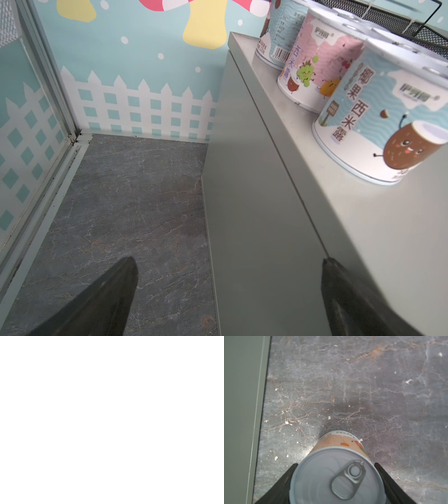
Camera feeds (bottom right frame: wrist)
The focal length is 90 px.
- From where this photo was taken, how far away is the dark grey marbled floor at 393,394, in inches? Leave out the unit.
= 4.8
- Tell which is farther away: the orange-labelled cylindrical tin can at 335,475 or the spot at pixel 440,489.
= spot at pixel 440,489
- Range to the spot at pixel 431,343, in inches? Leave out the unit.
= 4.5
